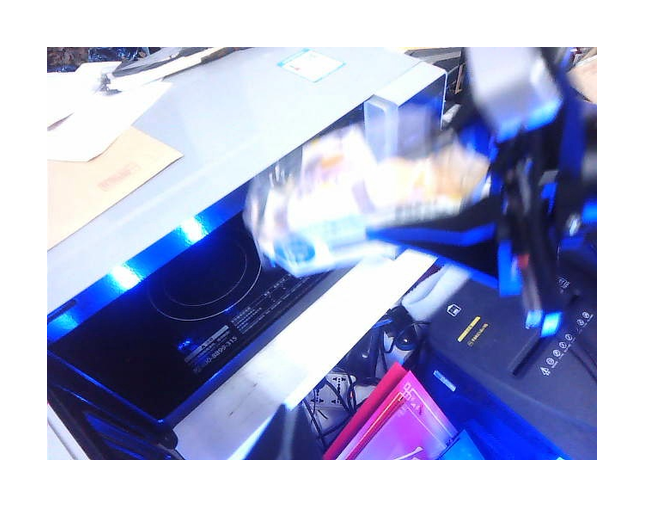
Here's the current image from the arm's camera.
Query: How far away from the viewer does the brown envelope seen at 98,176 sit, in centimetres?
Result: 33.9 centimeters
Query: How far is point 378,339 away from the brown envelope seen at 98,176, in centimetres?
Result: 71.7 centimeters
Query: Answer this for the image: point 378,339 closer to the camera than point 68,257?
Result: No
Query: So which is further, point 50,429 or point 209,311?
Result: Point 209,311
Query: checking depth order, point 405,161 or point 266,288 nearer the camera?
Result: Point 405,161
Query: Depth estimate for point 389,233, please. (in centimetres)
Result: 23.5 centimeters
